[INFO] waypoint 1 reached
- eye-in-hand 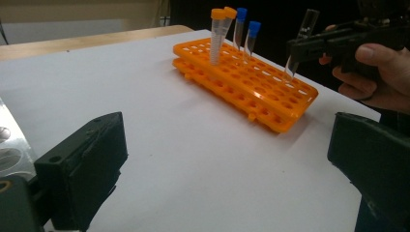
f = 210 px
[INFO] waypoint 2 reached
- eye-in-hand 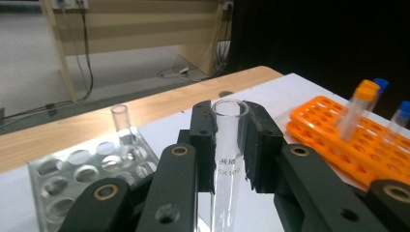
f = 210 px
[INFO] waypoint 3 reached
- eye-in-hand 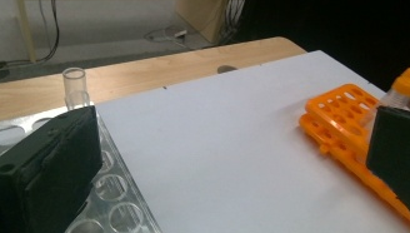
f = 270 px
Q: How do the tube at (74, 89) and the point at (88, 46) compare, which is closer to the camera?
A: The tube at (74, 89)
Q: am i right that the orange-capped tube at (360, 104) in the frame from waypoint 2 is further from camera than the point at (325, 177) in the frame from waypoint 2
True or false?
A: True
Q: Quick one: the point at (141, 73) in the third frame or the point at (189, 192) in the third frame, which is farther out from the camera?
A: The point at (141, 73) in the third frame
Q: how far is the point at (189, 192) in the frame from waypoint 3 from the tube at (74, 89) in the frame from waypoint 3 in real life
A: 5.7 inches
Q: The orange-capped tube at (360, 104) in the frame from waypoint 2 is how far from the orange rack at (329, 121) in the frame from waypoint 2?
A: 3.1 inches
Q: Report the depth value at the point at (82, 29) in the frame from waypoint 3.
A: 70.1 inches
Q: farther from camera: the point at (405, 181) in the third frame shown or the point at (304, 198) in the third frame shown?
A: The point at (304, 198) in the third frame shown
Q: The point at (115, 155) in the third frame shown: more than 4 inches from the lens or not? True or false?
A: True
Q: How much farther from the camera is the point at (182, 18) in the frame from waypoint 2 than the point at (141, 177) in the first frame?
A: 53.9 inches
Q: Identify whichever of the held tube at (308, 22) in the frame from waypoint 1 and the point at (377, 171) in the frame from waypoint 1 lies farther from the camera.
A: The held tube at (308, 22) in the frame from waypoint 1
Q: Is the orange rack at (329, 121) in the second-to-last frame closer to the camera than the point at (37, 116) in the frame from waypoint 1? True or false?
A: False
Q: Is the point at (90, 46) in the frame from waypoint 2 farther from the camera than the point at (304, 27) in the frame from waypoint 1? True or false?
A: True
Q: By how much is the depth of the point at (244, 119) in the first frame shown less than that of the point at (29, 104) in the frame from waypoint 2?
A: 41.3 inches
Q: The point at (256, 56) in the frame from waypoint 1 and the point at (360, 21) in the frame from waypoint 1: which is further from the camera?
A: The point at (256, 56) in the frame from waypoint 1
